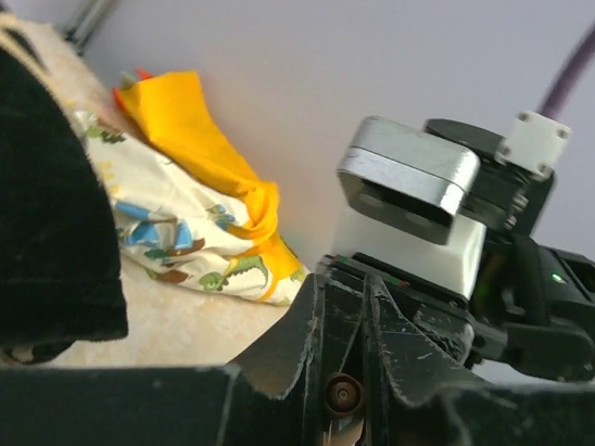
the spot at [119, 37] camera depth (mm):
756
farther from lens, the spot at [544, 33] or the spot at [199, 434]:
spot at [544, 33]
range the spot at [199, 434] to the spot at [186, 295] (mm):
491
